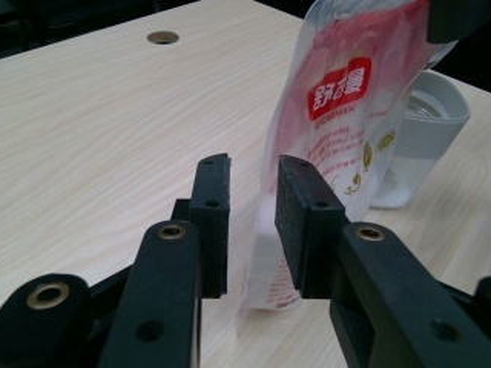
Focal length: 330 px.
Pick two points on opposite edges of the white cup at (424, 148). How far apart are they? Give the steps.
True span ≈ 11.2 cm
Endpoints: (405, 205), (448, 80)
Apparent span = √((448 - 405)² + (205 - 80)²) = 132 px
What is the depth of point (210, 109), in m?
0.398
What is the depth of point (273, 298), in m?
0.193
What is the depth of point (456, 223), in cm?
30.5
